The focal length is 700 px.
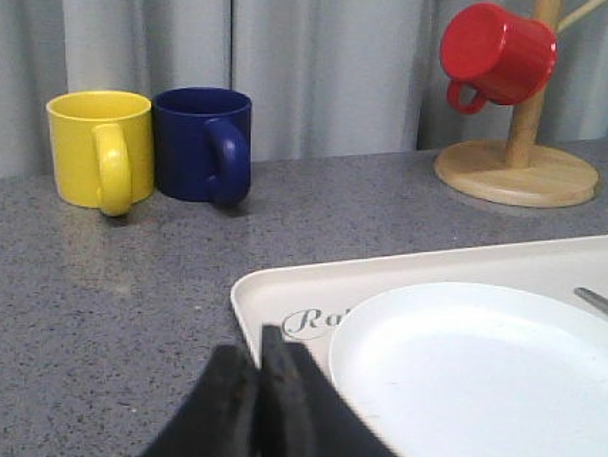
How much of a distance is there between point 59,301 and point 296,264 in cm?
17.3

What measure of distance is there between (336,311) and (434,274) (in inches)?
3.58

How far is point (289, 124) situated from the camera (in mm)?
722

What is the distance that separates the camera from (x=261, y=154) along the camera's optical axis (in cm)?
71.7

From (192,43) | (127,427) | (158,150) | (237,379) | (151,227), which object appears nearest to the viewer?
(237,379)

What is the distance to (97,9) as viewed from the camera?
61.1 cm

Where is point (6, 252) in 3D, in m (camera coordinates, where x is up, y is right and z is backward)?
(-0.018, -0.226, -0.517)

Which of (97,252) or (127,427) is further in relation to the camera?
(97,252)

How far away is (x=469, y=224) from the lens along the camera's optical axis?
0.599 metres

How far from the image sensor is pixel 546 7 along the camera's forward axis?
0.622 m

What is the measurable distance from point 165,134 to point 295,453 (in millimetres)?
532

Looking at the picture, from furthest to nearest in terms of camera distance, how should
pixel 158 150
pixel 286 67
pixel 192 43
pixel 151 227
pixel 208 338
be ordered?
1. pixel 286 67
2. pixel 192 43
3. pixel 158 150
4. pixel 151 227
5. pixel 208 338

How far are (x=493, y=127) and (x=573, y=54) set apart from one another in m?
0.113

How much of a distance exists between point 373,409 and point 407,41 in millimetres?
431

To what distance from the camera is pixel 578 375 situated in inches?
16.24

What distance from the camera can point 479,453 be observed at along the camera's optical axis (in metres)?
0.355

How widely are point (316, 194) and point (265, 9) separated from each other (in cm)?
17.9

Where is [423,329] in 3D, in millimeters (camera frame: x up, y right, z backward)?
(-64, 75, -446)

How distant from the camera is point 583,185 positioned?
659mm

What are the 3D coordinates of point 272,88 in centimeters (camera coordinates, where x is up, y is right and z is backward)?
(13.8, -3.1, -69.2)

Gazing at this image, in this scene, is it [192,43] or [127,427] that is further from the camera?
[192,43]

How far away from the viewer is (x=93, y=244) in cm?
53.6

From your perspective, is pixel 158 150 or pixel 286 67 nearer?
pixel 158 150
